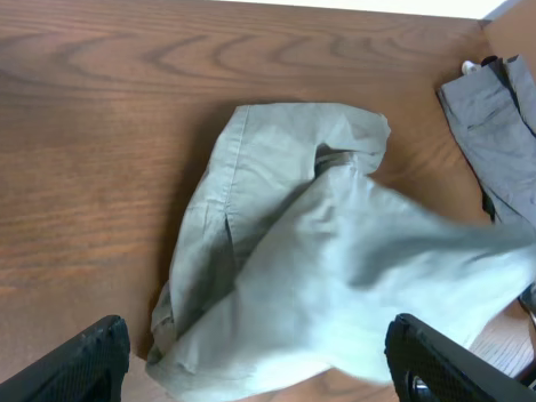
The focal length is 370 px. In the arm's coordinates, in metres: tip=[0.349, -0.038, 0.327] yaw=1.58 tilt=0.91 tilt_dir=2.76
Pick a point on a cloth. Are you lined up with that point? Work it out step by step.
Cloth: at (278, 208)
Spot straight below the gripper: (113, 338)
Error right in the image ≈ 0.151 m
Error up in the image ≈ 0.143 m
Image right, in the arm's axes = (cos(yaw), sin(yaw)) = (cos(1.58), sin(1.58)) = (-0.009, 1.000)
Image up, in the arm's axes = (-sin(yaw), cos(yaw)) = (-1.000, -0.009)
Move = error right × image right + error up × image up = 0.151 × (-0.009, 1.000) + 0.143 × (-1.000, -0.009) = (-0.144, 0.150) m
New position = tip + move = (0.349, -0.038) + (-0.144, 0.150) = (0.205, 0.112) m
Length of the move = √((-0.144)² + 0.150²) = 0.208 m
Lined up (within 0.02 m)? 0.208 ≥ 0.02, so no
